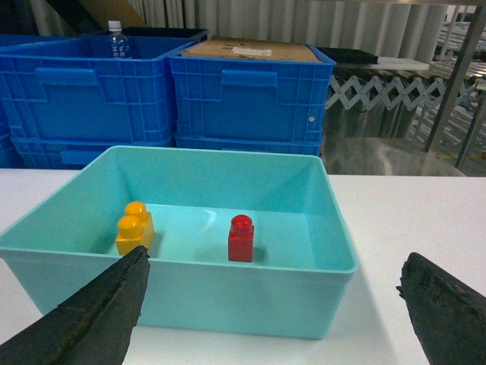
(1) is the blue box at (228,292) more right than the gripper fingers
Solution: nope
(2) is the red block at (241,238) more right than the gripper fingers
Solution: nope
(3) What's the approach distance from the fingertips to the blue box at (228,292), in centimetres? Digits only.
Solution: 10.4
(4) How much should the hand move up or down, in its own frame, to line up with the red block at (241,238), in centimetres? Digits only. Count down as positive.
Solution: 16.2
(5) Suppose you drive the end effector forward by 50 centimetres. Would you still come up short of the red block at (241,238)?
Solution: nope
